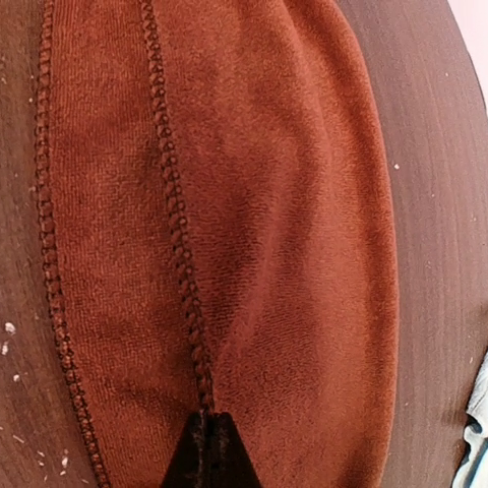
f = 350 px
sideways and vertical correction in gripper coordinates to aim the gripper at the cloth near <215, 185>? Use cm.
Right 0.2 centimeters; up 5.7 centimeters.

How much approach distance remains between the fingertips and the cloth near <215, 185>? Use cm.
5.7 centimeters.

